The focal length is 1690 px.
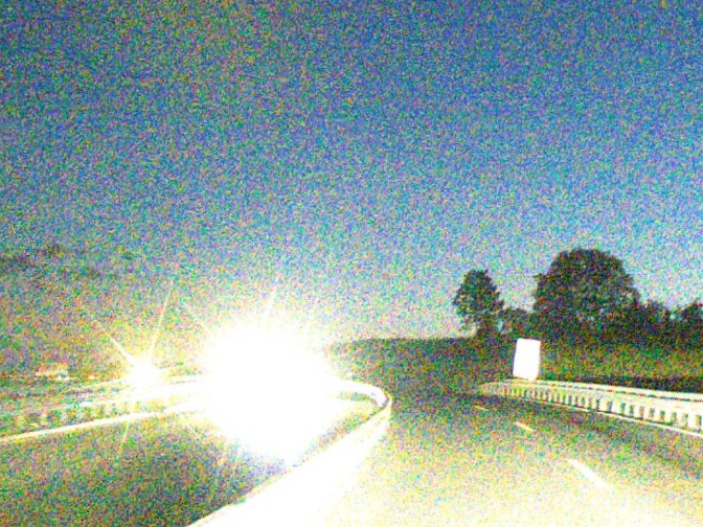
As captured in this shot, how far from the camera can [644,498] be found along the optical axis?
19.6 m

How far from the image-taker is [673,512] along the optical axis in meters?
17.7

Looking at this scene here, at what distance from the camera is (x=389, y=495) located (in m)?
19.7

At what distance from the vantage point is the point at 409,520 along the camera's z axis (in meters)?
16.7
